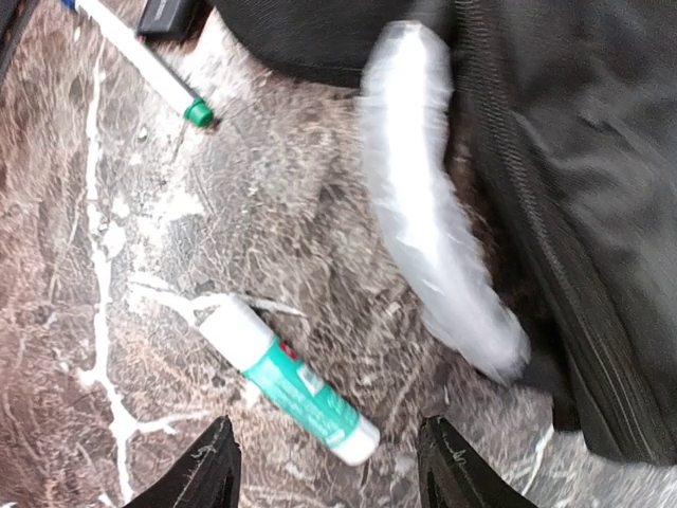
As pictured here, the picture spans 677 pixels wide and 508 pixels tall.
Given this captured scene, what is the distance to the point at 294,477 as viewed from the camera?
145 millimetres

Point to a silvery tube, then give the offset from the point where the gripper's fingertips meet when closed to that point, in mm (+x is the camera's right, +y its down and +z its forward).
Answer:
(434, 243), offset (24, -54, -12)

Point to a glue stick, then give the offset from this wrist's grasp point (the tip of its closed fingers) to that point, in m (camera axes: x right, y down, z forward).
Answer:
[288,388], offset (-0.015, -0.004, 0.029)

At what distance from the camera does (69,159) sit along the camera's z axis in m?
0.126

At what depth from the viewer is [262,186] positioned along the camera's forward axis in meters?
0.136

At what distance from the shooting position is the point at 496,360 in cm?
9.1

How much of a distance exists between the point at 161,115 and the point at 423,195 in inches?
4.39

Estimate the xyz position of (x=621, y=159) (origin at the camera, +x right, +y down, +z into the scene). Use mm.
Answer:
(85, -28, 79)

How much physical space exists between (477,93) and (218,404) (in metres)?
0.149

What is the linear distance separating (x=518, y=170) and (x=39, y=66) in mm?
208

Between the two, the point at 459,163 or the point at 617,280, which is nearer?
the point at 617,280

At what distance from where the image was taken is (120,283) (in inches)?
5.21

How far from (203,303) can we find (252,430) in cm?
5.9

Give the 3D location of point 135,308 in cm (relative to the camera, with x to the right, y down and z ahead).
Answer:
(-7.9, 2.2, 13.4)

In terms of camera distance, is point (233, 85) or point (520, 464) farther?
point (520, 464)

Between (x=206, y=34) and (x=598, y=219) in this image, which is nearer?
(x=598, y=219)

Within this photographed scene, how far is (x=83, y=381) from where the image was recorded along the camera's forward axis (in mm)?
132

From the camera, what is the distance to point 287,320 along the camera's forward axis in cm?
14.0

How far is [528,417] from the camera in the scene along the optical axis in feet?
0.513
